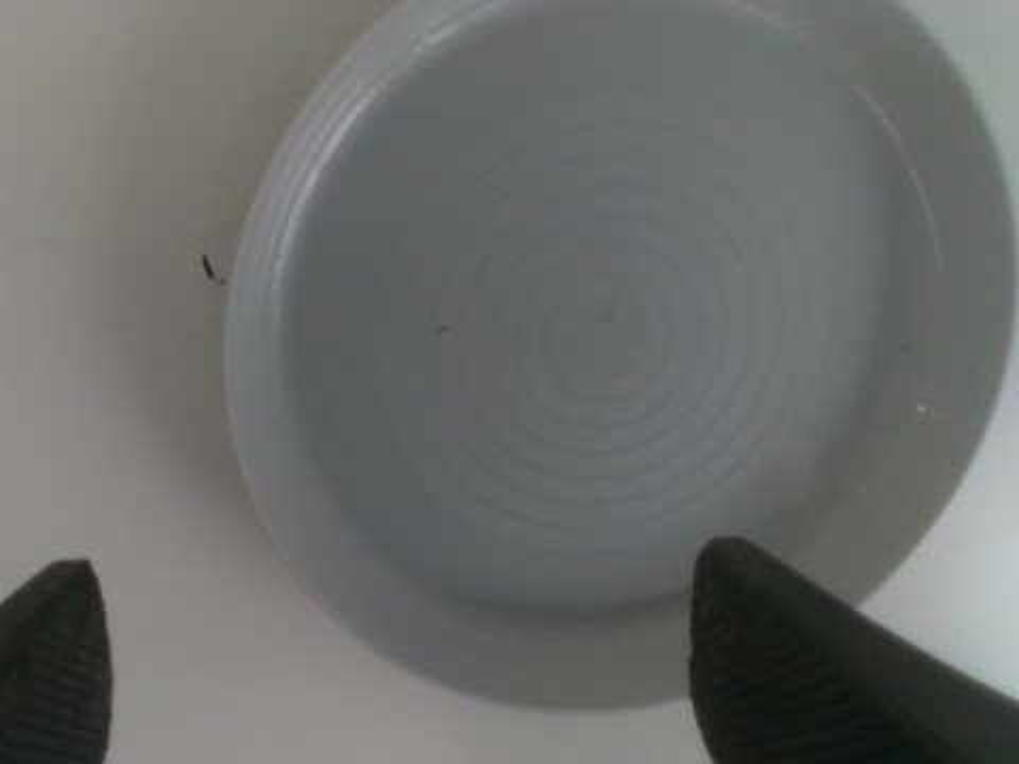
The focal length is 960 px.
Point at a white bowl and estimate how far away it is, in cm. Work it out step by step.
Pixel: (625, 274)
Edges: (228, 353), (1005, 353)
Apparent size = 1005 - 228 = 777 px
True size ≈ 19.0 cm
Depth = focal length × true size / apparent size = 960 × 19.0 / 777 = 23.5 cm
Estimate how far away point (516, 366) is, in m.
0.231
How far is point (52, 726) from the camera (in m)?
0.103
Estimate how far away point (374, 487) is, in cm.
23.5
